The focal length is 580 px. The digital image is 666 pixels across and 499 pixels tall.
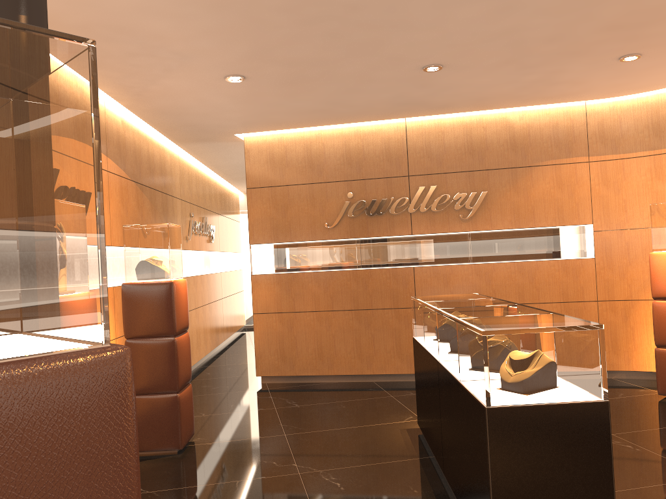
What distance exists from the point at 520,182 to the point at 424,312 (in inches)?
125

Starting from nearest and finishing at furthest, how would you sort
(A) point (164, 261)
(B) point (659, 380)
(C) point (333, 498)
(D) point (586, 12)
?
(C) point (333, 498) → (D) point (586, 12) → (A) point (164, 261) → (B) point (659, 380)

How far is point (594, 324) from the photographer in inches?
112

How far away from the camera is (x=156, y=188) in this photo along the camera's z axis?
24.0ft

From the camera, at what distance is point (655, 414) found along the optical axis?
538 cm

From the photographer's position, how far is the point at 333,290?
745 centimetres

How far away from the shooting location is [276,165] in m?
7.59

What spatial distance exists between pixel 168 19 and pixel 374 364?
4.85 meters

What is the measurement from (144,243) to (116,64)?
150 centimetres

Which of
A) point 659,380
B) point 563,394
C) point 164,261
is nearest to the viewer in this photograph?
point 563,394

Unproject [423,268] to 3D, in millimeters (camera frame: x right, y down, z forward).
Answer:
(1131, 241, 7240)

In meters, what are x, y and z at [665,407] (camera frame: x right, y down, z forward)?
(3.22, 1.53, 5.59)

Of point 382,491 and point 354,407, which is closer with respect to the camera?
point 382,491

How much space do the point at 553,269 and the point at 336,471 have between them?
3959 mm

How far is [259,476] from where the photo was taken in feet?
14.3

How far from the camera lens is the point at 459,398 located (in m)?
3.40

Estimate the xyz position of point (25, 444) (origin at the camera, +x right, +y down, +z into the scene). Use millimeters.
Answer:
(-426, 270, 799)

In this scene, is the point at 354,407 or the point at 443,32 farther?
the point at 354,407

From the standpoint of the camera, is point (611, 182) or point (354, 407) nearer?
point (354, 407)

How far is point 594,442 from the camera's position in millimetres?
2810

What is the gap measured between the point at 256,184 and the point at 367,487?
4.58 m

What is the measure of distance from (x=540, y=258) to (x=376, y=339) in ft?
7.36

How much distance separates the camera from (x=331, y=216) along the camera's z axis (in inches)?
294
